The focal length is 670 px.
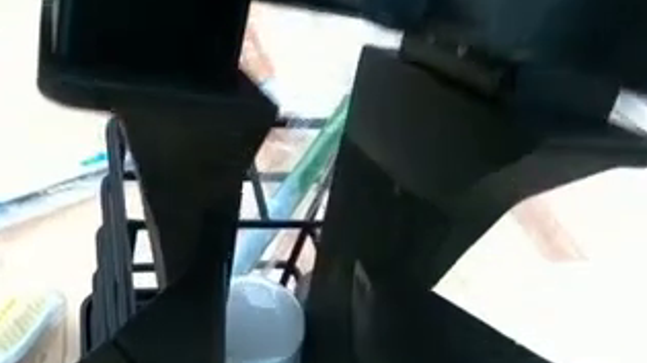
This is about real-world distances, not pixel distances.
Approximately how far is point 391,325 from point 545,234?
0.28 m

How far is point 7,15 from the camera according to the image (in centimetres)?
35.7

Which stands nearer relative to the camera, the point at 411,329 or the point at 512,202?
the point at 411,329

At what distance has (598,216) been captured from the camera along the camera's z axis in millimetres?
373

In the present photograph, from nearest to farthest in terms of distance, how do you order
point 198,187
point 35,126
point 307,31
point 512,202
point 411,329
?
point 411,329 → point 198,187 → point 512,202 → point 35,126 → point 307,31

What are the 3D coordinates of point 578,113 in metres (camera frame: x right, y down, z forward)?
(0.042, -0.011, 0.118)

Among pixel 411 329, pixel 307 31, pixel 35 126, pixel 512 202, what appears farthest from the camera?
pixel 307 31

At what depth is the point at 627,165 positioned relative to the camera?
0.11m

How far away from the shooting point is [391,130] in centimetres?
13.1

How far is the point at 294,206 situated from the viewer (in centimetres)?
19.0

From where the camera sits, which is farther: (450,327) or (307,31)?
(307,31)

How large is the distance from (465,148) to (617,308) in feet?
0.81

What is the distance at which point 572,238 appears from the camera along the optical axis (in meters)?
0.35

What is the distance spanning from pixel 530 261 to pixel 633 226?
0.255 ft

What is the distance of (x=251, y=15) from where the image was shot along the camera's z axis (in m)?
0.43

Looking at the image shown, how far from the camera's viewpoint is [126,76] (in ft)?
0.27

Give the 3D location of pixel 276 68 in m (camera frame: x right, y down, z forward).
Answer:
(-0.029, -0.066, 0.391)

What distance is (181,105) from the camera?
0.08m

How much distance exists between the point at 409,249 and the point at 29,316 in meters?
0.16

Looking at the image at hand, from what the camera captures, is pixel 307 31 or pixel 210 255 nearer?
pixel 210 255

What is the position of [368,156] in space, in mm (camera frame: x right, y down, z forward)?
(9, -5, 137)

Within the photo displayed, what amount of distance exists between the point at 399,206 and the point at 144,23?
0.06 metres

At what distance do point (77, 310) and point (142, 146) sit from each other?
174mm
